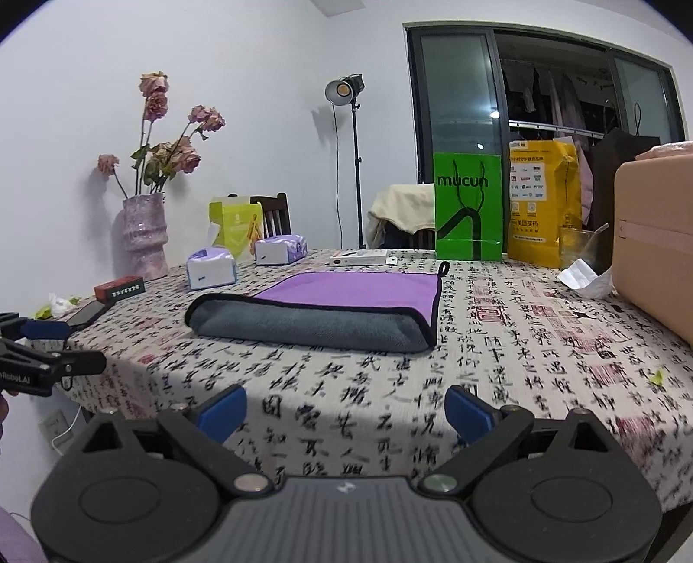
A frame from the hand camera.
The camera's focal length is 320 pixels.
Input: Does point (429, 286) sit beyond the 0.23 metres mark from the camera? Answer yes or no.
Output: yes
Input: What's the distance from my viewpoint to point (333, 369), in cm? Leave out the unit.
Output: 28.1
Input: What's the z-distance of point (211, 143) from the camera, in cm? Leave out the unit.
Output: 105.0
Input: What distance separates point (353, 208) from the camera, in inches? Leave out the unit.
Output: 79.4
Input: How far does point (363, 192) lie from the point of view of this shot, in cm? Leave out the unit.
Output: 202.7
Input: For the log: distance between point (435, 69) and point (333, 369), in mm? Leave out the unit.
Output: 2455
